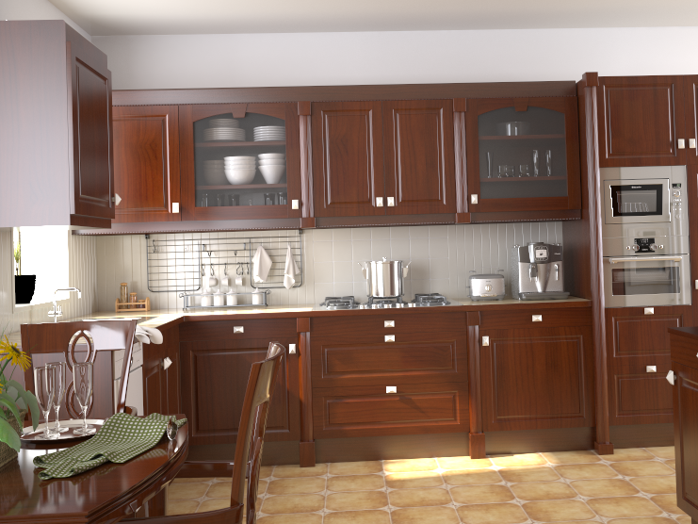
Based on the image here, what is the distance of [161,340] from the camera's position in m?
3.59

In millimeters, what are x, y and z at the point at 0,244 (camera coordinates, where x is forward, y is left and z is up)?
(3650, 1483, 77)

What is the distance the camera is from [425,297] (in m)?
4.56

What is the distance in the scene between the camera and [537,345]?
14.6 feet

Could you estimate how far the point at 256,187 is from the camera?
4552 mm

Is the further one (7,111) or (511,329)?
(511,329)

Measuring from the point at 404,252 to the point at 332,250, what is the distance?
44cm

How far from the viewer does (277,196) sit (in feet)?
14.9

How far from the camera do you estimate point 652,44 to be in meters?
5.00

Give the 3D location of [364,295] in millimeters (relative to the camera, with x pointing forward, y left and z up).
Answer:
(5022, -93, -200)

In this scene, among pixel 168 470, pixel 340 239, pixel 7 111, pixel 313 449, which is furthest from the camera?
pixel 340 239

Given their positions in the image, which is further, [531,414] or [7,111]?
[531,414]

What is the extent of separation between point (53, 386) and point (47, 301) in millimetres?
2630

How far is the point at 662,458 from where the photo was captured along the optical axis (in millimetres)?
4243

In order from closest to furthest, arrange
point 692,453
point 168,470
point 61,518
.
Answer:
1. point 61,518
2. point 168,470
3. point 692,453

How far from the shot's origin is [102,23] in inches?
186

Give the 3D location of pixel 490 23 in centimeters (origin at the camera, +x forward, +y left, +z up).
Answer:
(485, -84, 142)

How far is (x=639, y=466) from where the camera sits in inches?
162

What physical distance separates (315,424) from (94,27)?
257cm

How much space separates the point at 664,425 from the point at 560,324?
80 cm

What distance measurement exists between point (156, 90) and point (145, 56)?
1.84 feet

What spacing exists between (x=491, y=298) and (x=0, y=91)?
2.72 m

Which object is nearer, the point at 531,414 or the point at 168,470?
the point at 168,470
